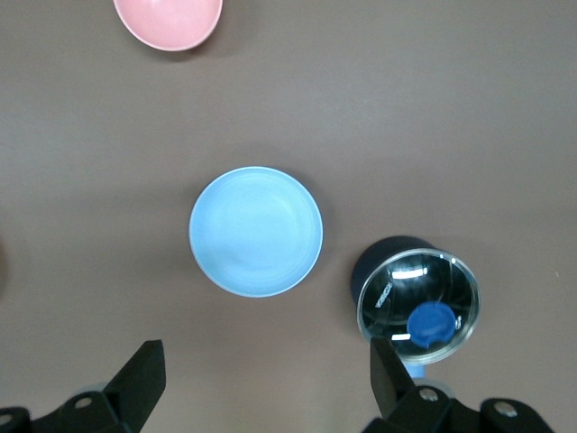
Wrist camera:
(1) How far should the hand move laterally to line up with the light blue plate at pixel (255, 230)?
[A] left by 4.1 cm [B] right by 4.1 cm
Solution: [A] left by 4.1 cm
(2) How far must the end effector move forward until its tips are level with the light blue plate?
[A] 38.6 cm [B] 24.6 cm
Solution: [A] 38.6 cm
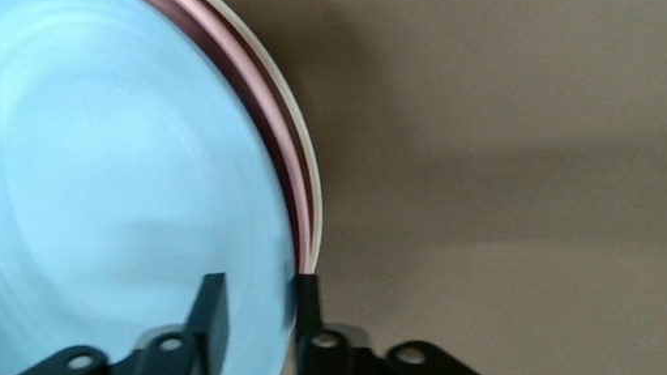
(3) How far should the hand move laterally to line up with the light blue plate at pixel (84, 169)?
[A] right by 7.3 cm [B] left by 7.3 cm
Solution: [B] left by 7.3 cm
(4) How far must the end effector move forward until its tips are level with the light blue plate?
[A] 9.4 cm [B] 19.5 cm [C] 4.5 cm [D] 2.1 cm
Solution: [C] 4.5 cm
